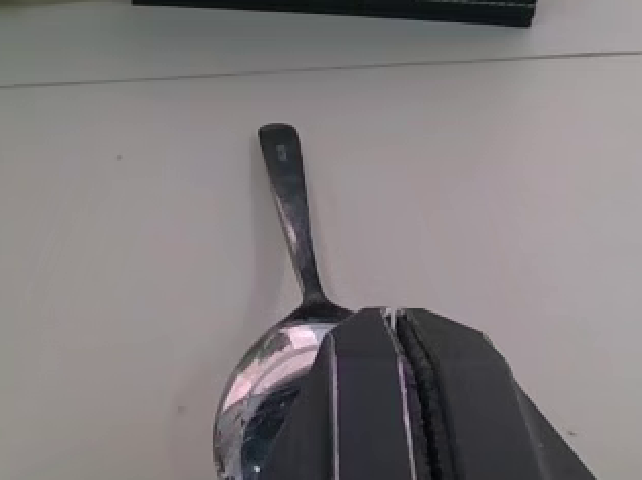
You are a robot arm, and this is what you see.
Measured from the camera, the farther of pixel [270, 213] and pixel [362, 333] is pixel [270, 213].
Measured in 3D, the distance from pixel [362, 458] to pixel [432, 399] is 0.011 m.
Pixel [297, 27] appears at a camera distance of 0.374 m.
